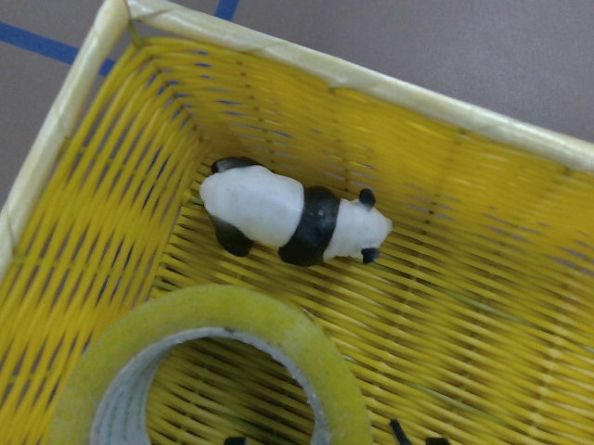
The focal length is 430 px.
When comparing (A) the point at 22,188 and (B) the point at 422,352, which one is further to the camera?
(B) the point at 422,352

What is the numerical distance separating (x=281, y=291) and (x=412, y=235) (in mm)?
69

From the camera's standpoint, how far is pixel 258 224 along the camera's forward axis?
171 mm

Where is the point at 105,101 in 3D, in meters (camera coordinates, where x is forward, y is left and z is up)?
(0.170, 0.076, 0.047)

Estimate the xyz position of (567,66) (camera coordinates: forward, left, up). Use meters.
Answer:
(0.228, -0.145, 0.083)

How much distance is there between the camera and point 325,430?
150 millimetres

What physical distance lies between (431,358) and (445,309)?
0.024m

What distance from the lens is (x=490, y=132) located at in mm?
149

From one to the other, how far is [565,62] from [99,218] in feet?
0.808

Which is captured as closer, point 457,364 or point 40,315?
point 40,315

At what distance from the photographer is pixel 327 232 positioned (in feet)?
0.553

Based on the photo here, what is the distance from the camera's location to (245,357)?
0.667 feet

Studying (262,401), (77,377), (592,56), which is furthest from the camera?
(592,56)

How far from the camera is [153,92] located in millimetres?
184

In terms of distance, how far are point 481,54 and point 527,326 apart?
14.3 centimetres

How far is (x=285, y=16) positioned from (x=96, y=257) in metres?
0.159

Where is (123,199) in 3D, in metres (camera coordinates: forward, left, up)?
(0.187, 0.075, 0.009)

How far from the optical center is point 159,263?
21.0 cm

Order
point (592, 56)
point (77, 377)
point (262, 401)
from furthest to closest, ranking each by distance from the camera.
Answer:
1. point (592, 56)
2. point (262, 401)
3. point (77, 377)

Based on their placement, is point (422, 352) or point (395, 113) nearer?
point (395, 113)

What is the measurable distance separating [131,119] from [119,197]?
0.034 m

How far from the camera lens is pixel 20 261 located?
154mm

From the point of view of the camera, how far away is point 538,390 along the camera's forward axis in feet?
0.645
